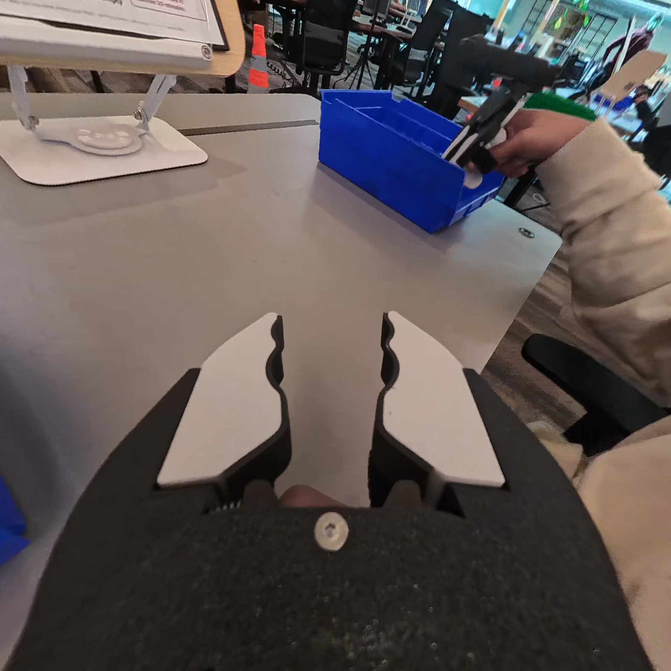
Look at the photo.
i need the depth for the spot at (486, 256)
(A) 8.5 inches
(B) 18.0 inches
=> (B)
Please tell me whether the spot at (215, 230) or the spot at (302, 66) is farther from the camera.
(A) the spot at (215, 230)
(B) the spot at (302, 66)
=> (B)
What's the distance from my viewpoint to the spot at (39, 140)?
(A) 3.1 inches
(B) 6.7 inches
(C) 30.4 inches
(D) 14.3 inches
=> (D)
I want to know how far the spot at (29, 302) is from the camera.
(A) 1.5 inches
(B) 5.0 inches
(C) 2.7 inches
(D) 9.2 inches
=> (D)
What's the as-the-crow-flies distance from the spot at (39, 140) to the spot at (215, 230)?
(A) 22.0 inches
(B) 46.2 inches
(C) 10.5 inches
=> (C)
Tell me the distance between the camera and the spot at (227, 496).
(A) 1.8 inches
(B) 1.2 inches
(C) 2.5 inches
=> (C)
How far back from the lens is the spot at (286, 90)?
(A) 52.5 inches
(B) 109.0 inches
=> (B)
